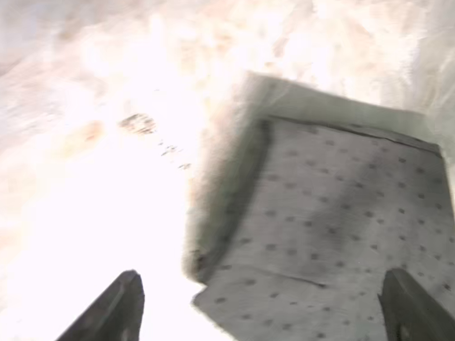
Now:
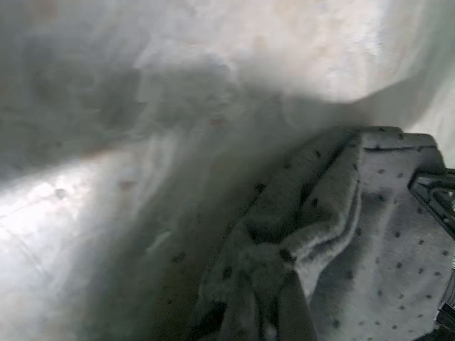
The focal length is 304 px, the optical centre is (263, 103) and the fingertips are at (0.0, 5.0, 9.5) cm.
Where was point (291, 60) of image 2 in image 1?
[353, 63]
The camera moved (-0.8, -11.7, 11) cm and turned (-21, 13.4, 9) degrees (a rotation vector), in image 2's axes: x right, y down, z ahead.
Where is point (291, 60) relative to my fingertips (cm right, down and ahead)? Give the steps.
Match in image 1: (353, 63)
Lens distortion: small
Without the rotation = (353, 63) rotated by (21, -13.4, -9) degrees = (268, -68)
Disparity in y = -68 − 60 = -128 px
Pixels from centre = -68 − 103 = -171 px
Depth = (focal length × move down − pixels from centre × move ahead) ÷ disparity = (304 × (-11.7) − (-171) × 11) ÷ (-128) = (-3556.8 − (-1881)) ÷ (-128) = -1675.8 ÷ (-128) = 13.1 cm
Right of the camera = (x − centre x) × depth ÷ focal length = (291 − 263) × 13.1 ÷ 304 = 1.2 cm
Down from the camera = (y − centre y) × depth ÷ focal length = (60 − 103) × 13.1 ÷ 304 = -1.9 cm
From the fingertips = (right, down, depth) − fingertips = (1.2, -1.9, 13.1) − (0.0, 5.0, 9.5) = (1.2, -6.9, 3.6) cm
If I closed now, would that point be between the fingertips? no
